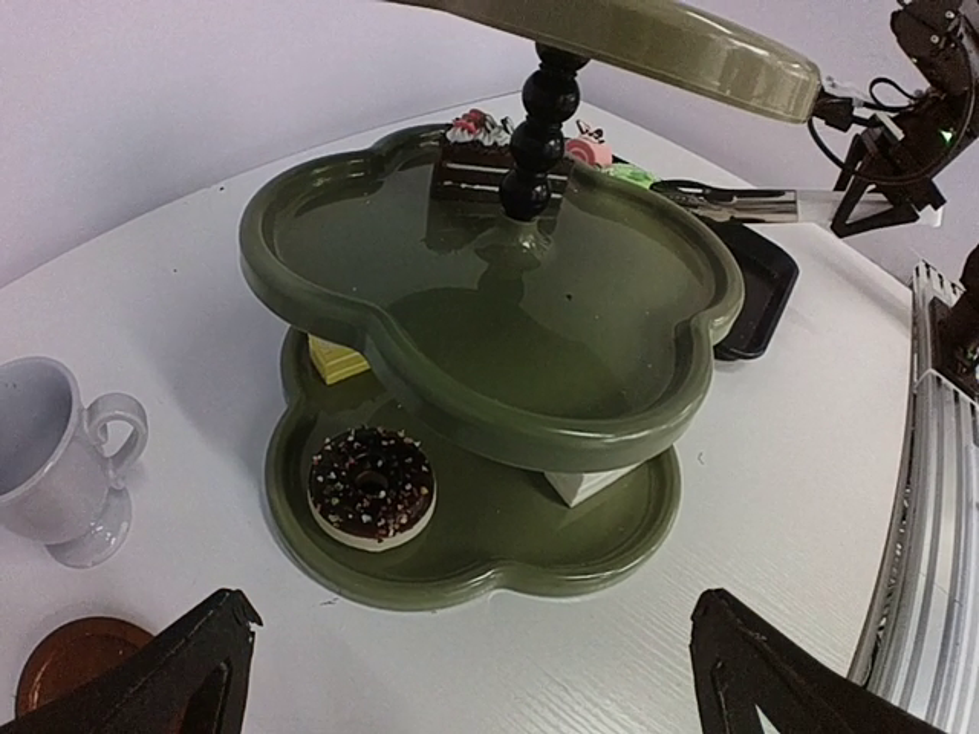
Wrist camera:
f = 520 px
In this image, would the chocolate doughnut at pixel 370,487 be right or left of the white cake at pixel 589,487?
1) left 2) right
1
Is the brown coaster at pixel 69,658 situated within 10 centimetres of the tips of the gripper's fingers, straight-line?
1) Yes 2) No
2
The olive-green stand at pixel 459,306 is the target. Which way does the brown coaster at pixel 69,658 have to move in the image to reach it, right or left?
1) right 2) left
1
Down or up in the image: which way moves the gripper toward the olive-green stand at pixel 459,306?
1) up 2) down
1
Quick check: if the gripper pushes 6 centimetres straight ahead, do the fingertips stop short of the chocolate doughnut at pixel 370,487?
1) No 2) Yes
2
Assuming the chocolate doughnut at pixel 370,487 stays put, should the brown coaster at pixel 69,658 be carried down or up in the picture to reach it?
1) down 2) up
2
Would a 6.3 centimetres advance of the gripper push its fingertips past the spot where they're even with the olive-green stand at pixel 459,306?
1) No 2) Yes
1
